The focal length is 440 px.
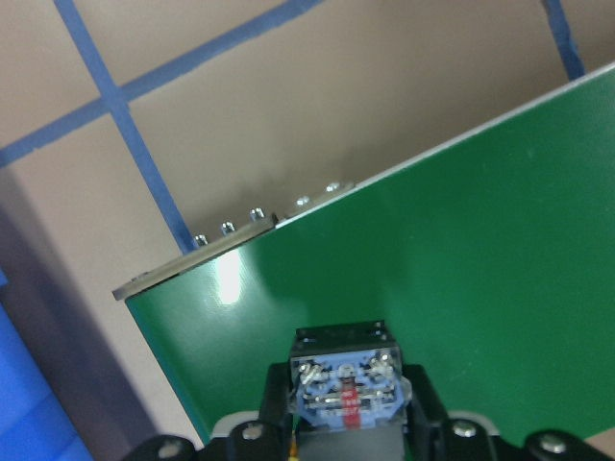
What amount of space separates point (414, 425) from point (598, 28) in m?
0.248

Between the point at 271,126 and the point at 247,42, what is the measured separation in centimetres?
4.9

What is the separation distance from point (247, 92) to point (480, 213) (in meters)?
0.147

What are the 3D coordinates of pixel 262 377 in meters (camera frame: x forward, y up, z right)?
(0.208, -0.070, -0.023)

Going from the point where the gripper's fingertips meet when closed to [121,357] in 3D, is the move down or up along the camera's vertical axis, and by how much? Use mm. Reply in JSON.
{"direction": "down", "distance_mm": 22}

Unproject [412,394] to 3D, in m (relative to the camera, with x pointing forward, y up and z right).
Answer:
(0.138, -0.051, 0.031)

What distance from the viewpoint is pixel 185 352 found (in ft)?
0.678

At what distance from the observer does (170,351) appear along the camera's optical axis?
0.678 ft

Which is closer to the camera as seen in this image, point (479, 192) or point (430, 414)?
point (430, 414)

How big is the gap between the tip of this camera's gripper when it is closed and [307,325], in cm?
4.9

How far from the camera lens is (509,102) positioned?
25.7 centimetres

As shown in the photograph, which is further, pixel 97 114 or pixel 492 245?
pixel 97 114

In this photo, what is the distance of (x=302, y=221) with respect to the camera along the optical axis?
0.652ft

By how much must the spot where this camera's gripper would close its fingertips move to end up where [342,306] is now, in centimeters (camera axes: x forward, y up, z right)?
(4.4, 2.3, 0.2)

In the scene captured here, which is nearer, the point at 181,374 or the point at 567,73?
the point at 181,374

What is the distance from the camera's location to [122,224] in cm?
26.8

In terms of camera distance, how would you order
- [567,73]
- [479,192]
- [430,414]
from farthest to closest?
[567,73] > [479,192] > [430,414]

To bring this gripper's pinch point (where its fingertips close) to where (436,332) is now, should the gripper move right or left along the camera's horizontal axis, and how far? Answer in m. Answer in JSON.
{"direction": "right", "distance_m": 0.046}

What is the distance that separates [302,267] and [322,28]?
0.143 meters

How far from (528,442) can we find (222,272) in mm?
137

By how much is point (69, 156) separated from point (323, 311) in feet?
0.592

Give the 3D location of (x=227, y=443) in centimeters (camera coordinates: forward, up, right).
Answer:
(11.0, -5.3, -2.1)

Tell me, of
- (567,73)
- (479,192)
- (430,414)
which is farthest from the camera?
(567,73)

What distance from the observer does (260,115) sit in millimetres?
260

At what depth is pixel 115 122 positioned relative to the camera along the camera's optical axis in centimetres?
26.2

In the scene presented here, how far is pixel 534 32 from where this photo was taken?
252 mm

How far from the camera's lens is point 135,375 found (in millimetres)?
278
